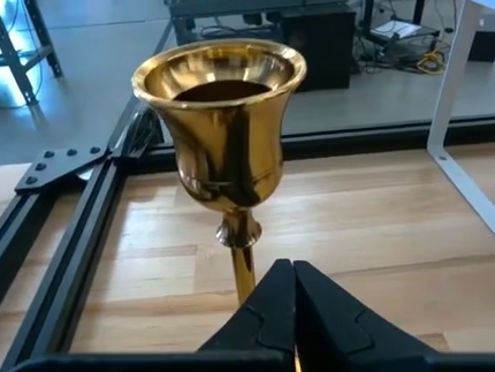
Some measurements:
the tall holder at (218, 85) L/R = left
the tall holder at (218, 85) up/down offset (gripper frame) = 5.3 cm up
